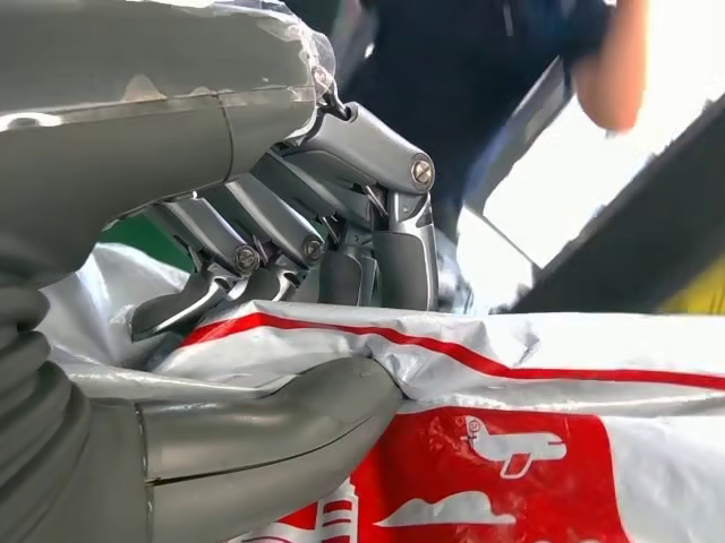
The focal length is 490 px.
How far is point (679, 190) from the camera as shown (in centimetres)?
22.2

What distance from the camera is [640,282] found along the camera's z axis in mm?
241

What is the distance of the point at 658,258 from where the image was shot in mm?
234

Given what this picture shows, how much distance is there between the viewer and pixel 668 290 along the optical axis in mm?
235

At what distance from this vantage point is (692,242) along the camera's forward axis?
8.83 inches

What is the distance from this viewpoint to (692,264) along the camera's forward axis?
22.7 cm

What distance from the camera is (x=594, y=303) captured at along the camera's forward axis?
0.839 ft

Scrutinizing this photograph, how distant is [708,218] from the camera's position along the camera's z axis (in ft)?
0.717
